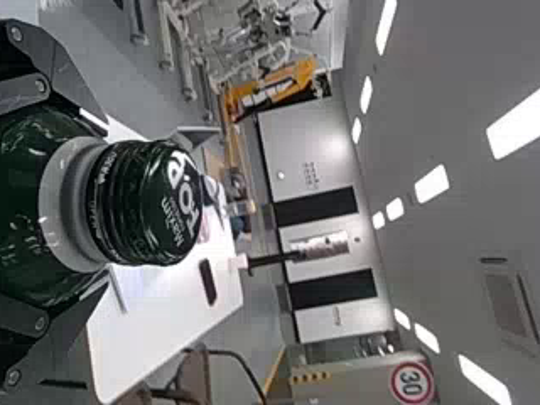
Please tell me the depth of the spot at (144, 323) as seen from the camera.
A. 4.9 feet
B. 0.8 feet
C. 2.7 feet
D. 1.4 feet
C. 2.7 feet
Along the viewing direction, how far away is the spot at (414, 63)?
A. 14.8 feet
B. 59.5 feet
C. 29.7 feet
A. 14.8 feet
Estimate the true distance between the spot at (458, 189) and the spot at (535, 292).
A. 20.5 feet
B. 9.5 feet
C. 4.4 feet
D. 2.1 feet
C. 4.4 feet
Depth-wise, the spot at (307, 314) or the spot at (458, 189): which comes first?
A. the spot at (307, 314)
B. the spot at (458, 189)
B. the spot at (458, 189)
What distance is the spot at (500, 117) from the camera at?
A. 4.8 feet
B. 9.7 feet
C. 19.5 feet
B. 9.7 feet
I'd like the distance from the camera to the spot at (439, 32).
A. 12.2 feet
B. 6.5 feet
A. 12.2 feet
